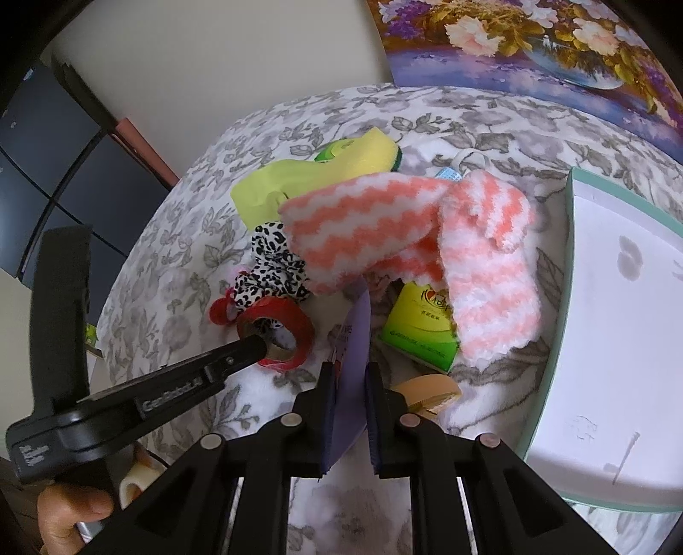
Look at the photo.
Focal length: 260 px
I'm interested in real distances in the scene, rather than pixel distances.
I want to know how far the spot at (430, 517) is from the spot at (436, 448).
1 inch
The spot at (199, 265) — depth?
12 inches
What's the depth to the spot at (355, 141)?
7 inches
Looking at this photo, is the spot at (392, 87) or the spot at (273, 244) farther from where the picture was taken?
the spot at (392, 87)
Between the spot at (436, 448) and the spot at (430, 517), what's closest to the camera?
the spot at (430, 517)
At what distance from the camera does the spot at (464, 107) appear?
10 inches
